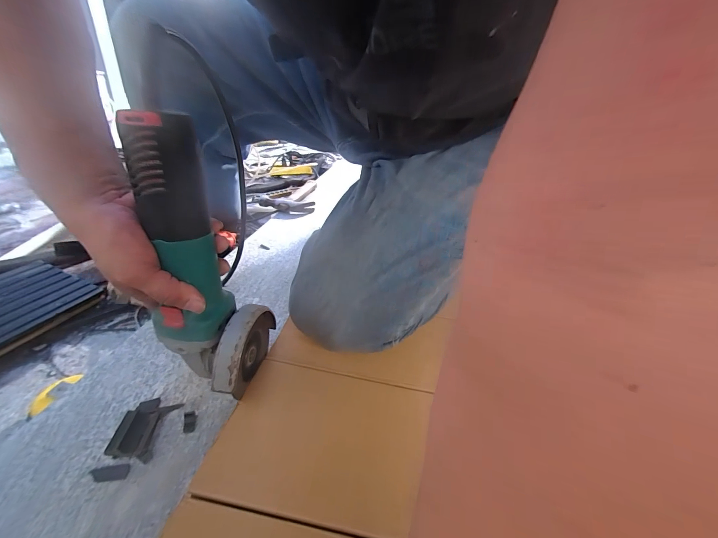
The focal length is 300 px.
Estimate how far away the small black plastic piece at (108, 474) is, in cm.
27.5
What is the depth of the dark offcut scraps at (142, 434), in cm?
30.5
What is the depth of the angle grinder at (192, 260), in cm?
28.7
